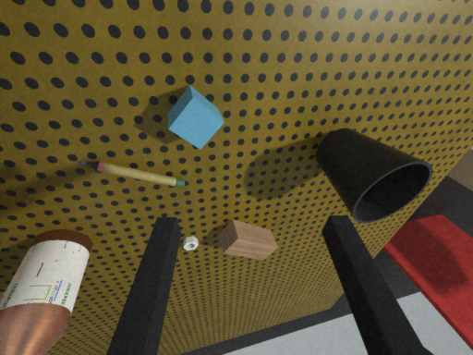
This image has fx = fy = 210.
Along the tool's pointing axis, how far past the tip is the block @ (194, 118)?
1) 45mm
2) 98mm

2

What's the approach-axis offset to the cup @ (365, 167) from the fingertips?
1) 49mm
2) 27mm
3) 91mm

3

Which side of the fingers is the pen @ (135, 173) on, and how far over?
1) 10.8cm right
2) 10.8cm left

2

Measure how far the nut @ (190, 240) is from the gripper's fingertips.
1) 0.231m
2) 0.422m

1

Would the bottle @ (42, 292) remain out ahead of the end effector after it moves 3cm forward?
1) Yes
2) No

2

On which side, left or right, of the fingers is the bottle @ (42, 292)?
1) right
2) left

2

